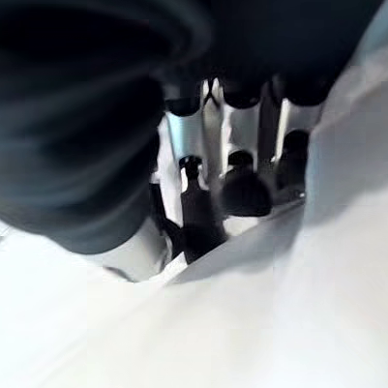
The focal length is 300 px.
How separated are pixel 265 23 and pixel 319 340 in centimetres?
8.8

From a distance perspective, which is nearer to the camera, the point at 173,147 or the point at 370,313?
the point at 370,313

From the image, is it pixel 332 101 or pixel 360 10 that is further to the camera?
pixel 332 101

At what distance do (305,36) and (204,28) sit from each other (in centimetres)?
3.3

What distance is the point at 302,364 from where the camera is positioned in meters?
0.09

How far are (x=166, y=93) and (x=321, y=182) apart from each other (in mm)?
63

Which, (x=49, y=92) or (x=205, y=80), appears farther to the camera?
(x=205, y=80)

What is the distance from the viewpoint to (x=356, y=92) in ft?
0.41

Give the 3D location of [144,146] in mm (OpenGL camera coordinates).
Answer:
(-11, 11, -71)

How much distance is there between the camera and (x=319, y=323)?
0.09 meters

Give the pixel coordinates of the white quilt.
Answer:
[366,278]

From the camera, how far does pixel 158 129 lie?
0.239ft

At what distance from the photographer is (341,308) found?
87 mm

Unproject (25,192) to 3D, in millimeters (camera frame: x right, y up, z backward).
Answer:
(-36, 0, -65)

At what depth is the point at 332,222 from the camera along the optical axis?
102 mm

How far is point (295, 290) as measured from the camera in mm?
99

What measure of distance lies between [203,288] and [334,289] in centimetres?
4.6

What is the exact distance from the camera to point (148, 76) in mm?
62
